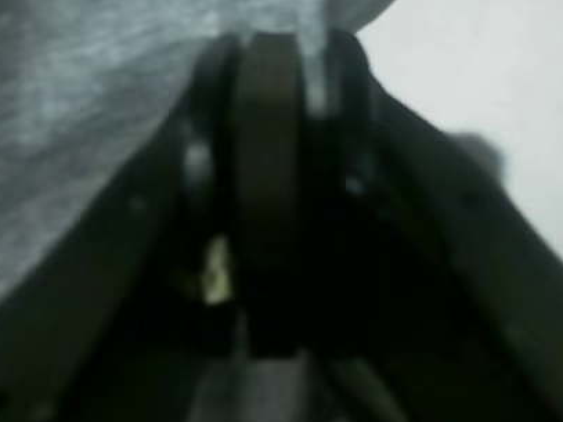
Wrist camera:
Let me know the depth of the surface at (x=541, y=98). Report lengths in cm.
11.7 centimetres
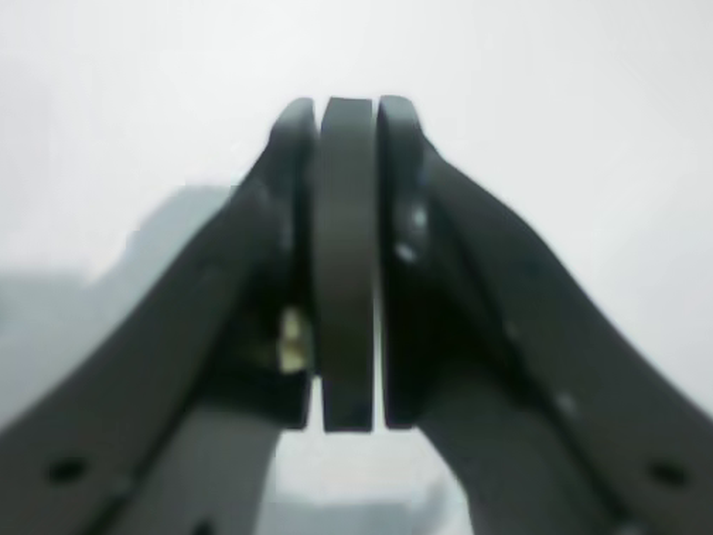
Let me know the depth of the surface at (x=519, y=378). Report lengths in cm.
6.8 centimetres
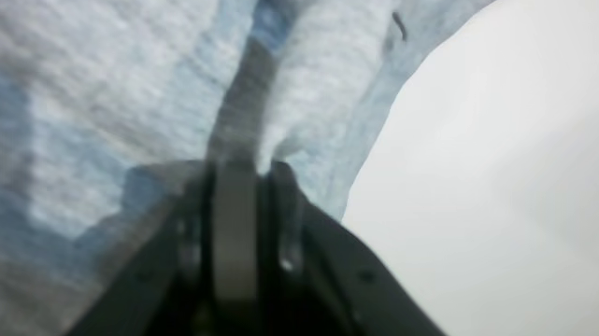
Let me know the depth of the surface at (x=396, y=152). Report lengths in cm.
17.8 centimetres
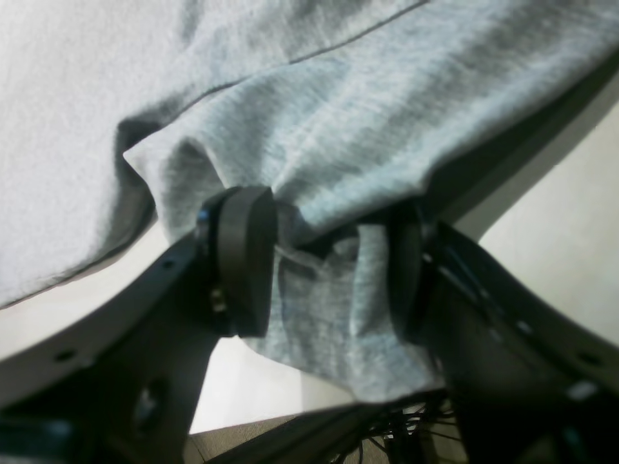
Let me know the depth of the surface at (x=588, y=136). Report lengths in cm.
9.0 centimetres
